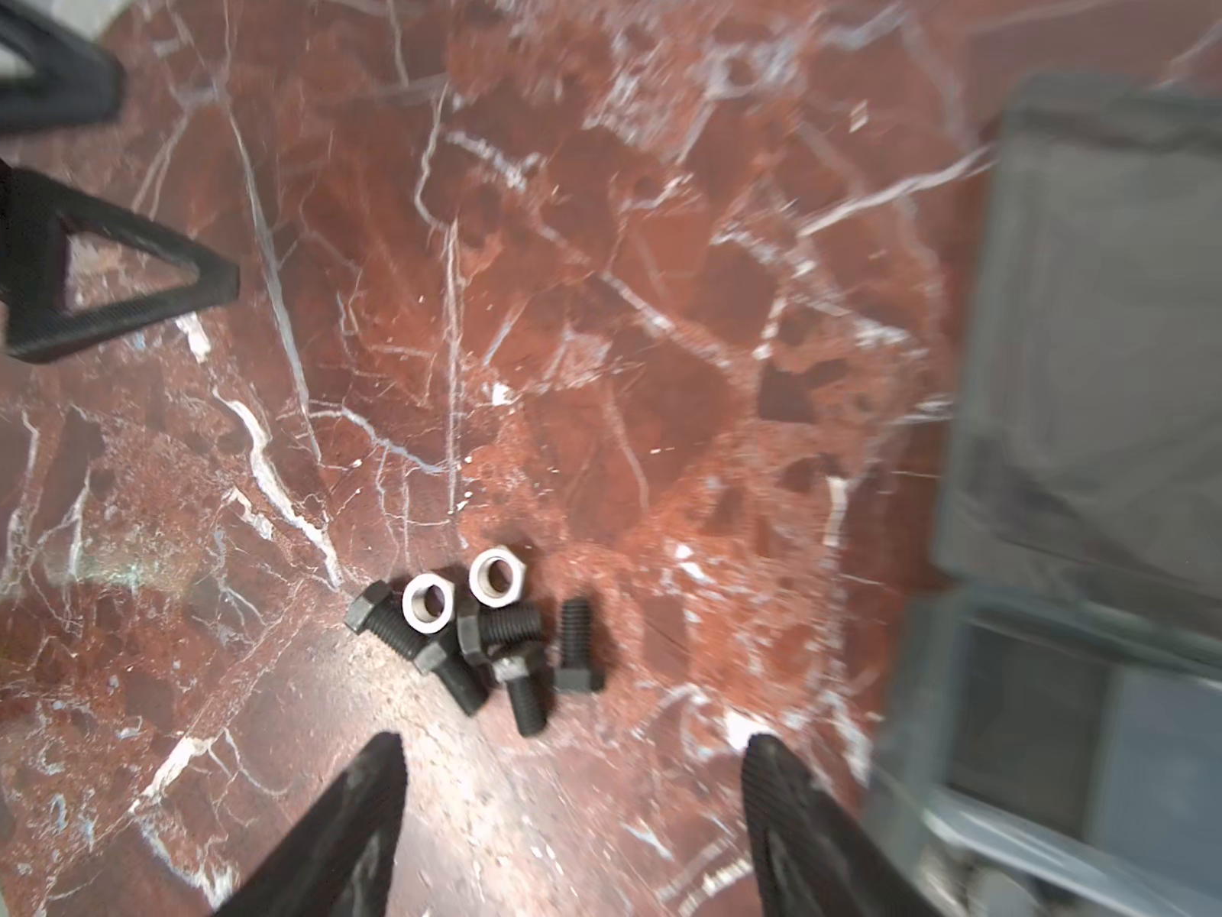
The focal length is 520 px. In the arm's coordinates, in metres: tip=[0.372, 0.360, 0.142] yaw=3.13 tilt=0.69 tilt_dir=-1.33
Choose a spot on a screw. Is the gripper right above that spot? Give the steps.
Screw: at (579, 676)
Spot straight below the gripper: (622, 651)
Offset right in the image ≈ -0.016 m
Offset up in the image ≈ -0.006 m
Image right, in the arm's axes = (cos(yaw), sin(yaw)) = (cos(3.13), sin(3.13)) = (-1.000, 0.012)
Image up, in the arm's axes = (-sin(yaw), cos(yaw)) = (-0.012, -1.000)
Move = offset right · image right + offset up · image up = -0.016 · (-1.000, 0.012) + (-0.006) · (-0.012, -1.000) = (0.016, 0.006) m
New position = tip + move = (0.372, 0.360) + (0.016, 0.006) = (0.388, 0.366) m
Distance to move = √(0.016² + 0.006²) = 0.017 m
Lined up (within 0.02 m)? 0.017 < 0.02, so yes
